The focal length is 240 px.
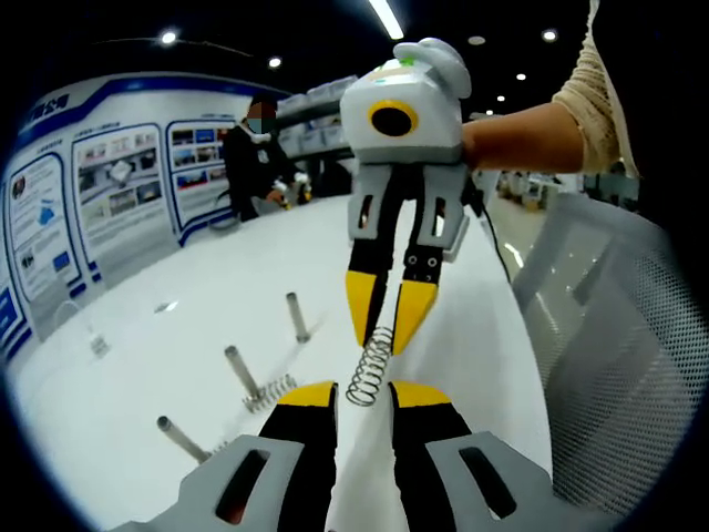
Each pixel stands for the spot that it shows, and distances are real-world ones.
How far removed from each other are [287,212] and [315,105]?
5.320 ft

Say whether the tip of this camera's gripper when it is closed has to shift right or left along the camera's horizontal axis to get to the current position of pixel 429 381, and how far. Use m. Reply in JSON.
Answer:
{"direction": "right", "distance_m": 0.058}

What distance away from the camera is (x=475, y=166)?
0.182 meters

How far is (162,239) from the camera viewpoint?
2.609 feet

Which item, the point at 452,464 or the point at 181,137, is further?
the point at 181,137

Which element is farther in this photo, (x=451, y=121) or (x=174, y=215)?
(x=174, y=215)

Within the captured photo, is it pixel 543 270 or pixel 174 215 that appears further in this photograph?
pixel 174 215

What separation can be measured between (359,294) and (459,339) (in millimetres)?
144

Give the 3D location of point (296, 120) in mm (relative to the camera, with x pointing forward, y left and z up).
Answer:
(2361, 756, 1855)

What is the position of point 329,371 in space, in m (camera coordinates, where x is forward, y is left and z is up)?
(0.208, 0.027, -0.094)

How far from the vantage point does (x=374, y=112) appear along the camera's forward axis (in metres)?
0.104

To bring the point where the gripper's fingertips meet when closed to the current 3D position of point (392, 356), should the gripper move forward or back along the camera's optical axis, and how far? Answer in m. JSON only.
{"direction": "forward", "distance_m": 0.103}

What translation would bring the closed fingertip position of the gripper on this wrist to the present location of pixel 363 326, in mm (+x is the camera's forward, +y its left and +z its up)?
(28, 0, 25)

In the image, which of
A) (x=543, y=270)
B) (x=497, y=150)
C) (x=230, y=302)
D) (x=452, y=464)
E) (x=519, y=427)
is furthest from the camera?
(x=230, y=302)

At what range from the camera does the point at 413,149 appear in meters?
0.130

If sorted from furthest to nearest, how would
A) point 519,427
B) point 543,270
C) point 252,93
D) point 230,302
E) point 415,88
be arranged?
1. point 252,93
2. point 230,302
3. point 543,270
4. point 519,427
5. point 415,88

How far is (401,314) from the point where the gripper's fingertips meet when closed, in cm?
4.5

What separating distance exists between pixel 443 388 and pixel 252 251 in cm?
61.9

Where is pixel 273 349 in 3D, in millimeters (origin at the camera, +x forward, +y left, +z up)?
(241, 95, -86)

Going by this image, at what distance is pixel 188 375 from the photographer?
0.650 feet

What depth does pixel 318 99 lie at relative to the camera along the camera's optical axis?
1.968 meters

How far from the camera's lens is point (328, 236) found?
663mm

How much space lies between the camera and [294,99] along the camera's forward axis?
2.058 m

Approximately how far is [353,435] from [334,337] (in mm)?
124

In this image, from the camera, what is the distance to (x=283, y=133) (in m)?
2.488

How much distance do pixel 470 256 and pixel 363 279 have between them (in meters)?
0.356

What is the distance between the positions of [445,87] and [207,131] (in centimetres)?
267.2
